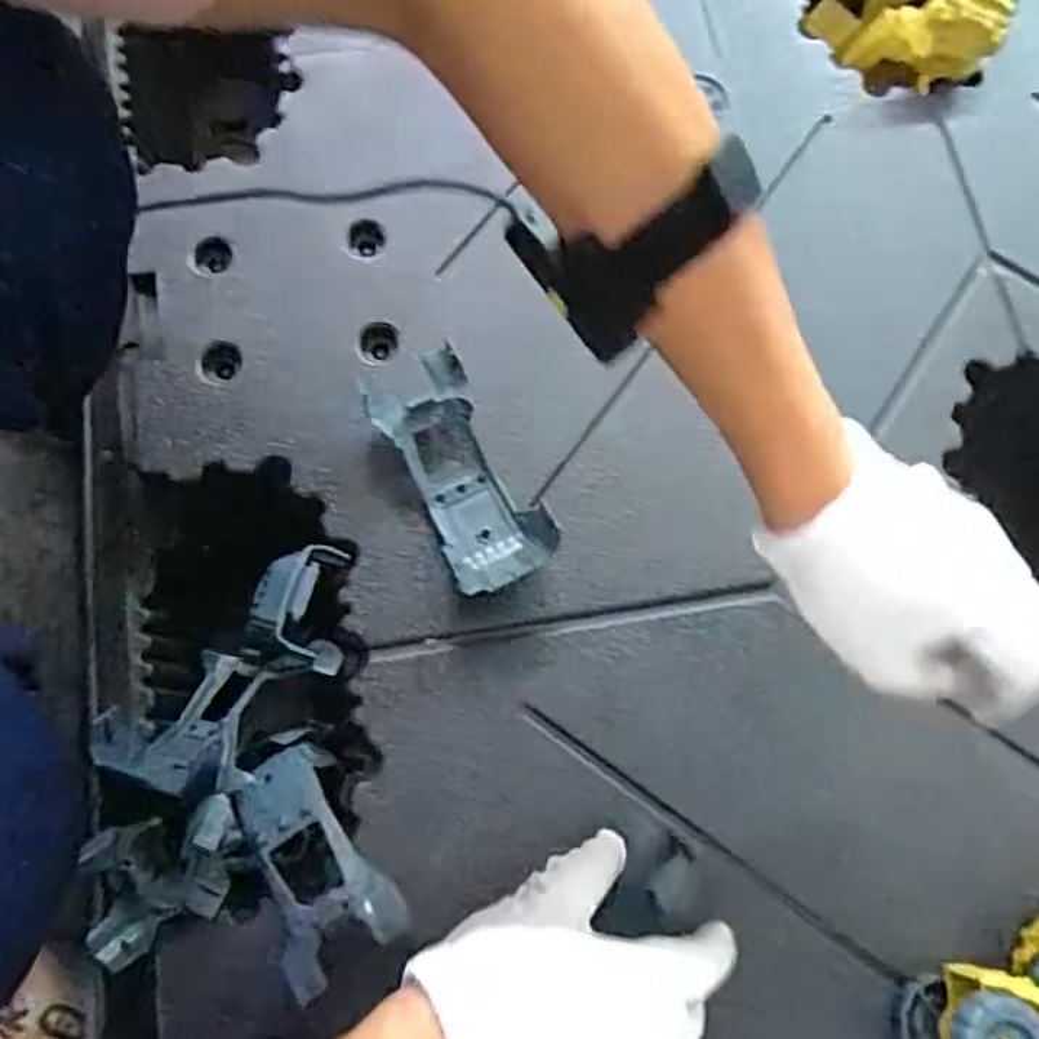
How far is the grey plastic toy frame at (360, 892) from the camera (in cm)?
43.3
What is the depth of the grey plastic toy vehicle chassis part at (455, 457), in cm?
48.9
